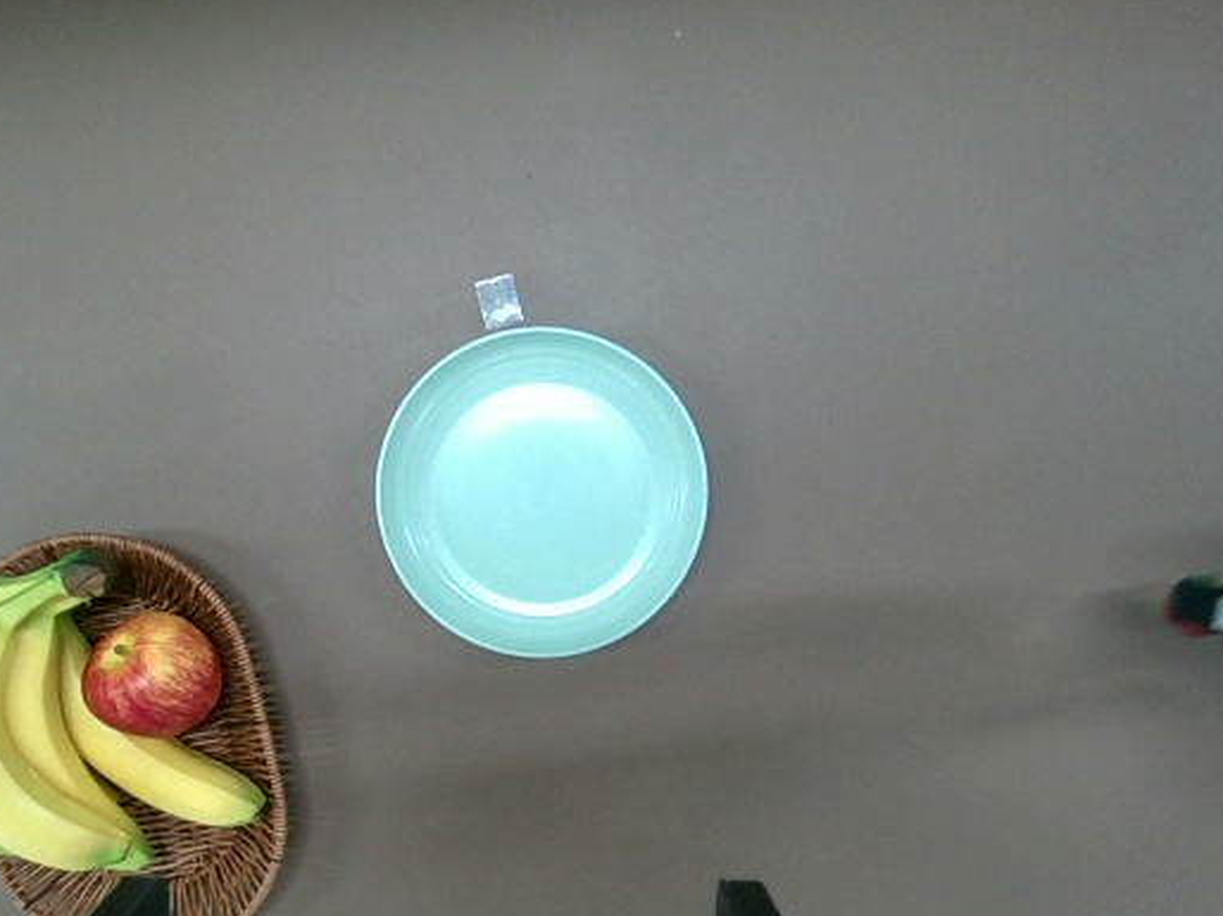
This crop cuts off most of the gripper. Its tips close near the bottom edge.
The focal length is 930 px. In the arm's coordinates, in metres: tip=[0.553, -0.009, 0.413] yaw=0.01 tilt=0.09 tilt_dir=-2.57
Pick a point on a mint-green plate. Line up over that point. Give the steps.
Mint-green plate: at (541, 474)
Going straight down, the gripper lands at: (538, 561)
Gap right in the image ≈ 0.003 m
Gap up in the image ≈ 0.054 m
Image right, in the arm's axes = (cos(yaw), sin(yaw)) = (cos(0.01), sin(0.01)) = (1.000, 0.010)
Image up, in the arm's axes = (-sin(yaw), cos(yaw)) = (-0.010, 1.000)
Move = gap right * image right + gap up * image up = 0.003 * (1.000, 0.010) + 0.054 * (-0.010, 1.000) = (0.002, 0.054) m
New position = tip + move = (0.553, -0.009) + (0.002, 0.054) = (0.555, 0.045) m
Distance to move = sqrt(0.002^2 + 0.054^2) = 0.054 m
Already lined up (within 0.02 m)? 0.054 >= 0.02, so no
